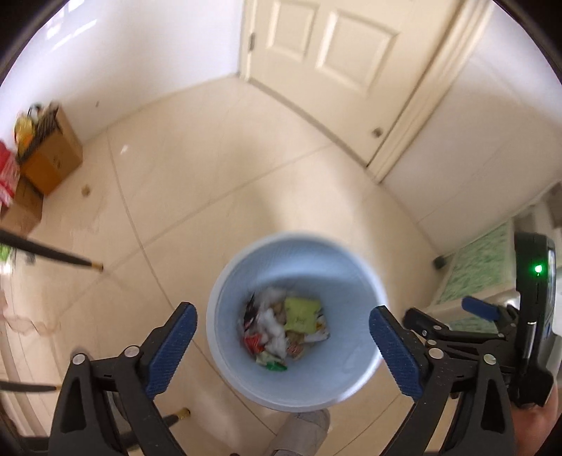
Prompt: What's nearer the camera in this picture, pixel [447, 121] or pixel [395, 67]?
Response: pixel [447, 121]

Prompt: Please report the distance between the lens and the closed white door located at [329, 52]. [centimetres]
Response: 50.0 cm

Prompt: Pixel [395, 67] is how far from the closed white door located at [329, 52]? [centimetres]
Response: 22.1 cm

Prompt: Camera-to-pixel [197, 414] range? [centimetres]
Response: 32.5 cm

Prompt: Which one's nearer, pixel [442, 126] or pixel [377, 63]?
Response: pixel [442, 126]

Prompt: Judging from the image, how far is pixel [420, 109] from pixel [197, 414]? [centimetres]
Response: 91.1 cm

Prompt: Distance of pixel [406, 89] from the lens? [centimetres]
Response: 43.9 cm

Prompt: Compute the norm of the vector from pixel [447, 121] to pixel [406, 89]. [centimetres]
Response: 14.8 cm

